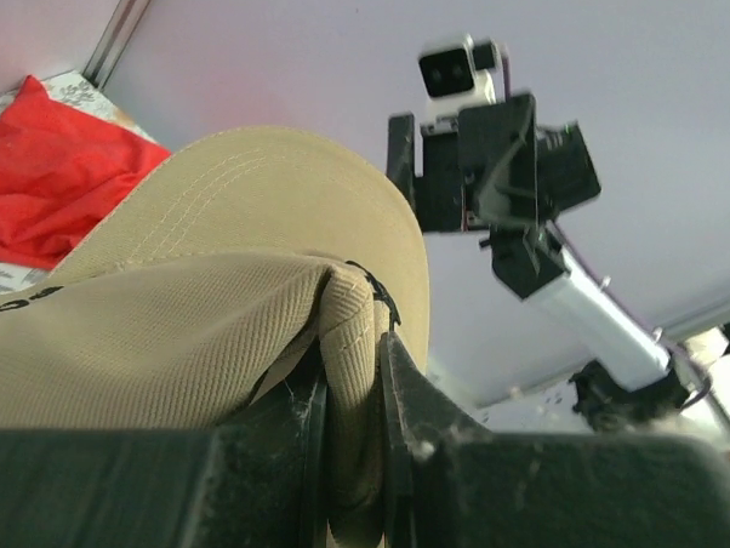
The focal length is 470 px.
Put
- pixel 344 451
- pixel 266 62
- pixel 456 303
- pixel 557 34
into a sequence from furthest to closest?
pixel 456 303, pixel 266 62, pixel 557 34, pixel 344 451

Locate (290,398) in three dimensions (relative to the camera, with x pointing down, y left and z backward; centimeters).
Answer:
(2.3, 1.4, -8.7)

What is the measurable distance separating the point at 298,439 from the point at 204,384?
0.06m

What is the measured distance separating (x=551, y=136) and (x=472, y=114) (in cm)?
9.4

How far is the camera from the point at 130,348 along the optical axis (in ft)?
0.41

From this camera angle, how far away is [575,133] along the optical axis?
1.326 feet

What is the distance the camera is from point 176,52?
759 millimetres

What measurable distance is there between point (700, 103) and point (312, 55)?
0.56 meters

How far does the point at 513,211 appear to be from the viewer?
1.118 feet

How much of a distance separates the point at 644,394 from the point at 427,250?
0.46 metres

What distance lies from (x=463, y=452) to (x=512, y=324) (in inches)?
38.21

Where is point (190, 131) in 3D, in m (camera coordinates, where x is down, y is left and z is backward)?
(-0.254, 0.310, -0.836)

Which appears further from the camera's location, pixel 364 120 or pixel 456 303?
pixel 456 303

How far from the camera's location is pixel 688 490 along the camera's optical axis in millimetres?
31

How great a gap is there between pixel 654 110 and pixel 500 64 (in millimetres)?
410

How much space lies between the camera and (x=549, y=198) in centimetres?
42.0

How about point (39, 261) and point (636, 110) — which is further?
point (636, 110)

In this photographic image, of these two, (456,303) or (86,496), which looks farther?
(456,303)

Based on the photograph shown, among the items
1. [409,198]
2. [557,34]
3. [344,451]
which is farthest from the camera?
[557,34]

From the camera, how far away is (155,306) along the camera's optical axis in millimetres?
135

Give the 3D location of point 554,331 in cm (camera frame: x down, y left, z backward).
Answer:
(11.7, -38.6, -95.2)

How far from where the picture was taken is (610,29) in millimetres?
616

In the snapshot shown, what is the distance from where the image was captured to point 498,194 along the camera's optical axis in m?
0.33
